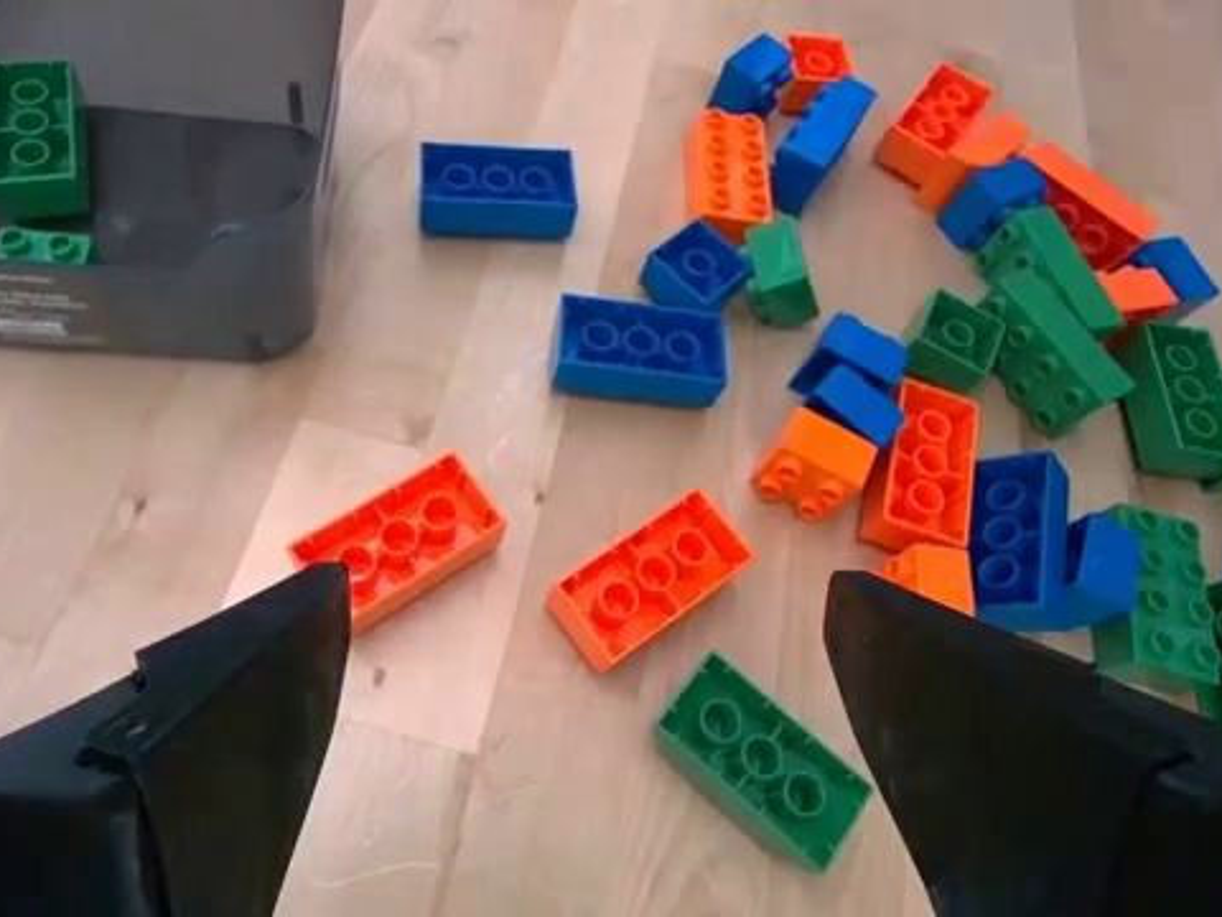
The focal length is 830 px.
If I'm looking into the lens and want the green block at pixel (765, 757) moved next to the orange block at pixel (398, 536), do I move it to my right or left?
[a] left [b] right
b
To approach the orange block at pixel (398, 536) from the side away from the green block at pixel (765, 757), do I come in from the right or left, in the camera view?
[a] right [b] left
b
